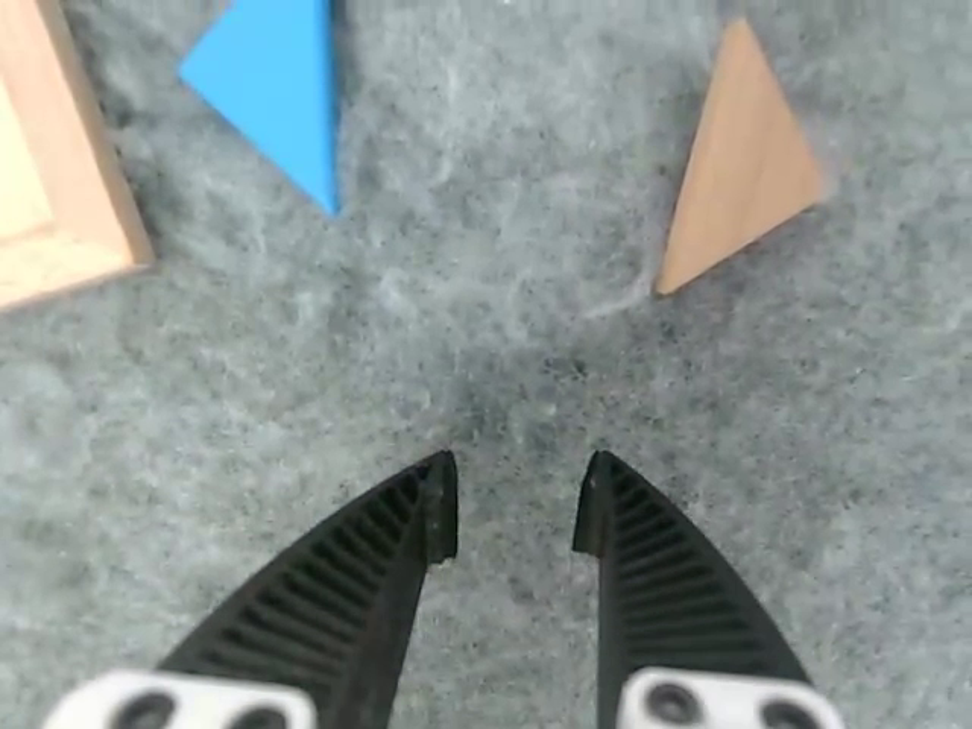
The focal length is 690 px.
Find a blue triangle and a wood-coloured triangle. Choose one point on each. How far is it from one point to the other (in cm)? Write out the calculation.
Blue triangle: pixel (274, 84), depth ≈ 11.7 cm
Wood-coloured triangle: pixel (746, 158), depth ≈ 12.2 cm
Gap in the image plane ≈ 8.2 cm
Depth gap = 12.2 - 11.7 = 0.5 cm
Total distance = √(gap in the image plane² + depth gap²) = √(8.2² + 0.5²) = 8.2 cm
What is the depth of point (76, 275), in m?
0.116
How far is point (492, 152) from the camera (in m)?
0.127
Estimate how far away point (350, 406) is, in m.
0.132
